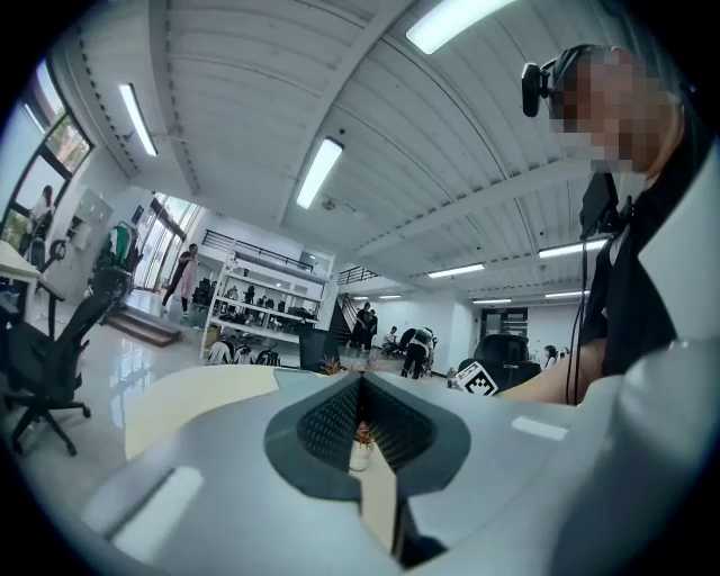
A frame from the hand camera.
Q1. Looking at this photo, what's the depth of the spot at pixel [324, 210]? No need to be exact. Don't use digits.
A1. two hundred eighty-six centimetres

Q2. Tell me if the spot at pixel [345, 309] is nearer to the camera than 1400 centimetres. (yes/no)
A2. yes

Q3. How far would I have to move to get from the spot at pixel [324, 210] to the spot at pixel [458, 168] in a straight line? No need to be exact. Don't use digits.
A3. two hundred nineteen centimetres

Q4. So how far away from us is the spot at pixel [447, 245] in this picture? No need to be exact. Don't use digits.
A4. three hundred eleven centimetres

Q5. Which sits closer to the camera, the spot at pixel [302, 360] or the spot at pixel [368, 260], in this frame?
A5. the spot at pixel [302, 360]

